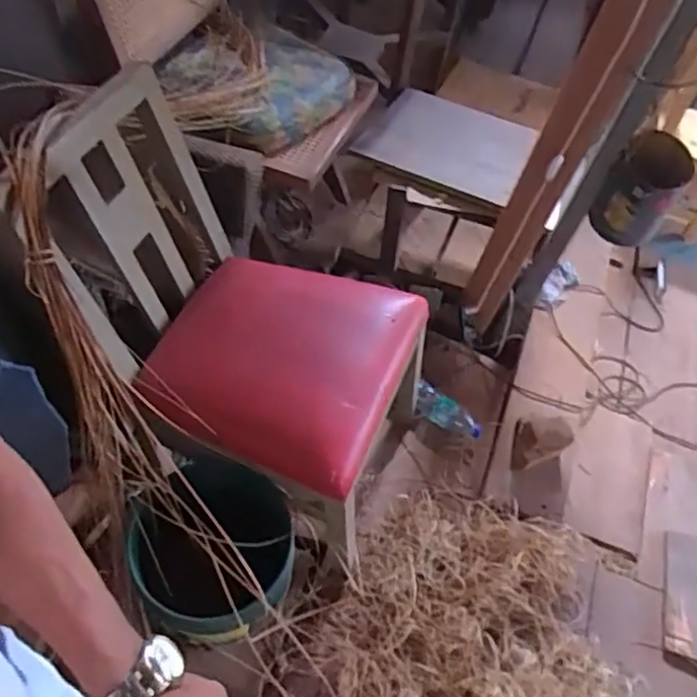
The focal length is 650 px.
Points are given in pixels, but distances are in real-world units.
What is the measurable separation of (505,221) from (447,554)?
32.57 inches

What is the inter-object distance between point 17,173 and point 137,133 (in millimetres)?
349

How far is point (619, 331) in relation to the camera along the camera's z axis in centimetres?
195.5

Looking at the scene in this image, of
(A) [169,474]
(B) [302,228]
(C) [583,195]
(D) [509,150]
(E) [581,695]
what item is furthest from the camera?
(B) [302,228]

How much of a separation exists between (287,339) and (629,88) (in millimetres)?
842

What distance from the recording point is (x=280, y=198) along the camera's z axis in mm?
2105

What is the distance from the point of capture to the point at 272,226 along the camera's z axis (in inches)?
78.18

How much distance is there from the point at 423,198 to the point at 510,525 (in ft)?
2.76

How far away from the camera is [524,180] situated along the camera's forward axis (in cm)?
157.9

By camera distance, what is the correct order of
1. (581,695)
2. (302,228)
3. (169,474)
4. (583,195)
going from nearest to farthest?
(169,474) → (581,695) → (583,195) → (302,228)

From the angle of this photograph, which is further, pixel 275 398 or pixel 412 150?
pixel 412 150

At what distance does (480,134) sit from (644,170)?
22.51 inches

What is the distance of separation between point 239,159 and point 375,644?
3.728 ft

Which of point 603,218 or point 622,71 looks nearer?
point 622,71

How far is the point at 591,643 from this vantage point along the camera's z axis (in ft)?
4.46

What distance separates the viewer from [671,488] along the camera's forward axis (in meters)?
1.65

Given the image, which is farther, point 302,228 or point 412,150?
point 302,228

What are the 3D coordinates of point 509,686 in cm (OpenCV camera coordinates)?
(31.6, 66.5, 128.5)

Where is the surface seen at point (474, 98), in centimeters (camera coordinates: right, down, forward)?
(50.4, -99.9, 261.2)

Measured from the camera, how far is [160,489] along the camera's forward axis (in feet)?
3.85

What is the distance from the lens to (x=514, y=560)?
4.654 feet

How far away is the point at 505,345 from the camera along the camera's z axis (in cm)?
180.6

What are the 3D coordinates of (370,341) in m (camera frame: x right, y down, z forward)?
(0.043, -0.013, 1.276)
